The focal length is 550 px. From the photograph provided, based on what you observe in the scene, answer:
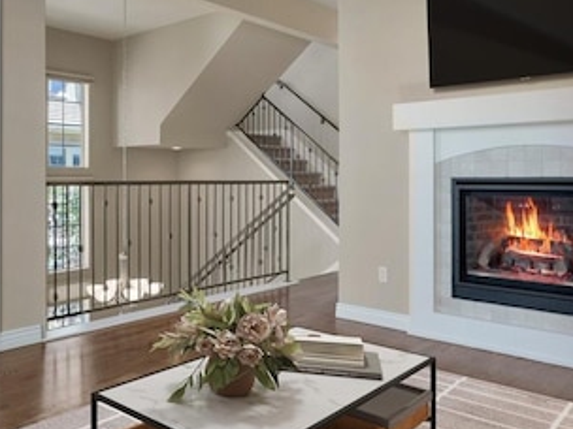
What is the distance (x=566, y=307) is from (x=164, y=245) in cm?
607

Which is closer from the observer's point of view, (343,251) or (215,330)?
(215,330)

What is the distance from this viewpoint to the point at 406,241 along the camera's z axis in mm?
4054

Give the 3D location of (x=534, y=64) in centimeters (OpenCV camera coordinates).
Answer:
(151, -92, 336)

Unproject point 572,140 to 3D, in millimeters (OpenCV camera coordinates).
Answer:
(1695, -453, 3309)

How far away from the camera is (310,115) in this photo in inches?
334

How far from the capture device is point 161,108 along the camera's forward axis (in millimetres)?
7037

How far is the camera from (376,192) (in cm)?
421

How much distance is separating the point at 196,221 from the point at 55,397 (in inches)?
215

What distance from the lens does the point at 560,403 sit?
9.21 ft

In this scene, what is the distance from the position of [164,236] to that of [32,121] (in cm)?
482

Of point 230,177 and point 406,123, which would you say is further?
point 230,177

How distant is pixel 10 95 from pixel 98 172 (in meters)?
4.24

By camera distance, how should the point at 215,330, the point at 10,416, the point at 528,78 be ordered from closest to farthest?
the point at 215,330 → the point at 10,416 → the point at 528,78

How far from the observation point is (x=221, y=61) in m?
6.49

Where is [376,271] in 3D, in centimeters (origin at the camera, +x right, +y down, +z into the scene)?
(67, 42, 422)

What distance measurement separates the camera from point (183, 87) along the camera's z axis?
22.0 ft

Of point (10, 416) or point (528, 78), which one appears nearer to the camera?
point (10, 416)

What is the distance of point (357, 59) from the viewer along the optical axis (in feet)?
13.9

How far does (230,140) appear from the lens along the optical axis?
312 inches

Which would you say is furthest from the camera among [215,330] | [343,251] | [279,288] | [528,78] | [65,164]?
[65,164]

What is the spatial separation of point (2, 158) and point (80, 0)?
3168 mm

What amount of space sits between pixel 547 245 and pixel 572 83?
100cm
